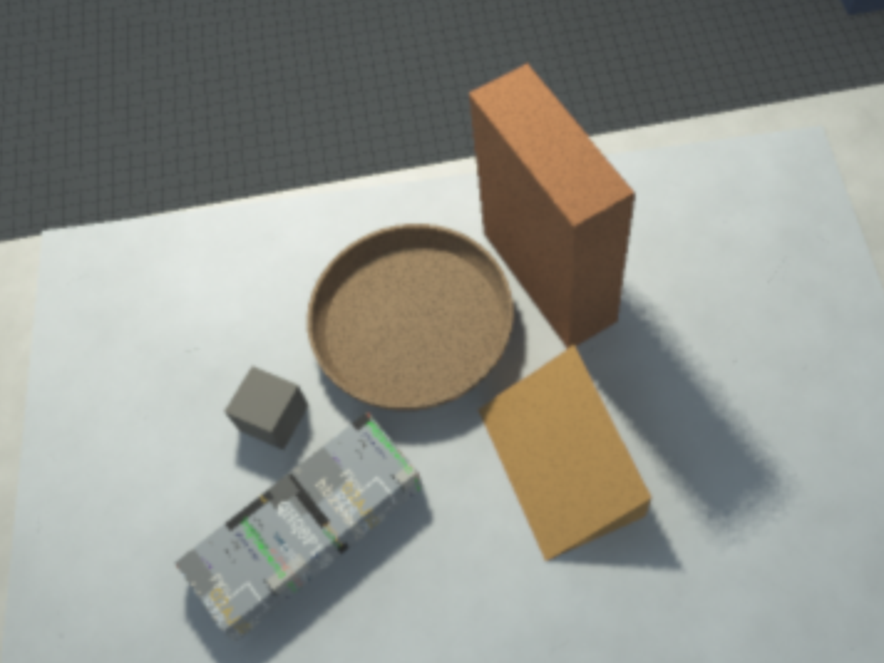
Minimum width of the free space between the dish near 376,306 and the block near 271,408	0.02 m
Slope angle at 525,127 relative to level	0°
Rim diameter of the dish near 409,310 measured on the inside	0.13 m
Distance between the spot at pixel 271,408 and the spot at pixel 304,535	0.08 m
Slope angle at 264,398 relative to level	0°
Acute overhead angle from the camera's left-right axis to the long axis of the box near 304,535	39°
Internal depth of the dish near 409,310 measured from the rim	0.02 m
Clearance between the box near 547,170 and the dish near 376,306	0.01 m
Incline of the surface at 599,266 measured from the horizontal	90°
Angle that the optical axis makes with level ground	64°
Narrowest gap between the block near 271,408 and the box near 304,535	0.03 m
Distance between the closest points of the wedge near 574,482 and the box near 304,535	0.05 m
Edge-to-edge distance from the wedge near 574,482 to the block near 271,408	0.11 m
